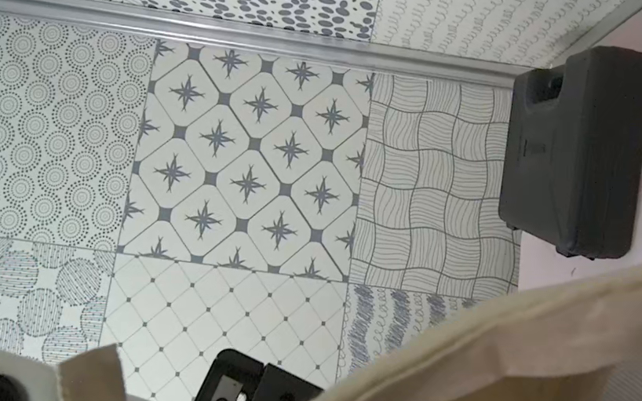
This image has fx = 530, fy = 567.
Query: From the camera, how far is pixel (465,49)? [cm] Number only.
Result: 77.0
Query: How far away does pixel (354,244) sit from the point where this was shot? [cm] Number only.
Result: 80.9
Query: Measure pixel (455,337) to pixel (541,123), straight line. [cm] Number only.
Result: 52.8
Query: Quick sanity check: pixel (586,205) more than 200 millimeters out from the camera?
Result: Yes.
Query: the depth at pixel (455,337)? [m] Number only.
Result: 0.099
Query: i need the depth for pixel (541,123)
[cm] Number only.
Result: 56.4
